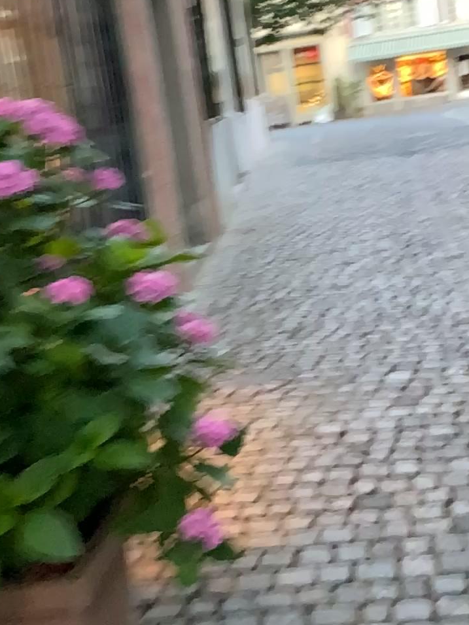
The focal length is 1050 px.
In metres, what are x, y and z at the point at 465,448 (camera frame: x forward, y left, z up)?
(3.41, -0.75, -0.44)

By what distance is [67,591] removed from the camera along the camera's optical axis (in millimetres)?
2141

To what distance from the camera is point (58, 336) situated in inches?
79.9

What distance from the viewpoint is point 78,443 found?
2043 millimetres

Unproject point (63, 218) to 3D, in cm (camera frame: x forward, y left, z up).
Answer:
(228, 37, 20)

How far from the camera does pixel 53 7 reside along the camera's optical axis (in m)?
4.40

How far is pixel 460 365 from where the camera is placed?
4196 mm

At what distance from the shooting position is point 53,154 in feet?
7.90

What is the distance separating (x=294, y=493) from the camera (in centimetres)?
329

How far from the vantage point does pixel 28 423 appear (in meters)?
2.01

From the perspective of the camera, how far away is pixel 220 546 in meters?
2.98
